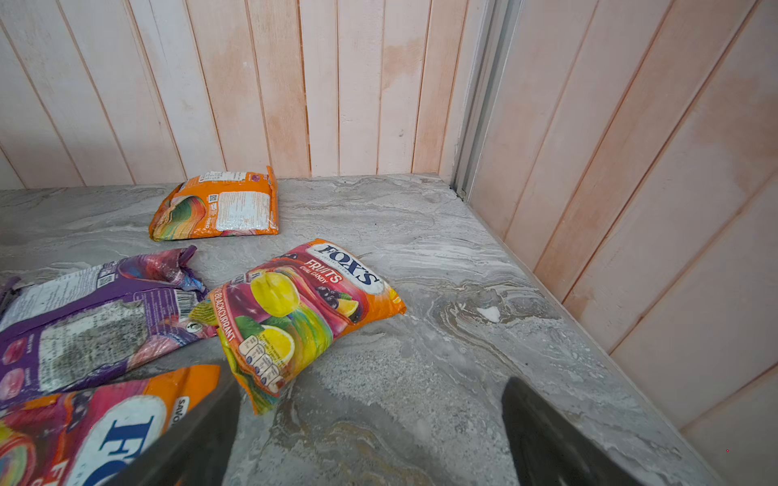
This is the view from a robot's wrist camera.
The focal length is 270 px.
Q: If the arm picks up objects in order from the right of the image to the left, which does it grab first, the purple packet seen at <85, 326> or the orange packet seen at <223, 203>?
A: The orange packet
Q: If the photo were flipped horizontally, which side would the orange packet seen at <223, 203> be on, left or right?
A: Right
Q: In which direction, left or right, would the purple packet seen at <85, 326> travel across the frame if it were brought toward the middle?
A: Right
Q: Assuming the orange packet seen at <223, 203> and the purple packet seen at <85, 326> were identical in real size, which would cover fewer pixels, the purple packet seen at <85, 326> or the orange packet seen at <223, 203>?
A: The orange packet
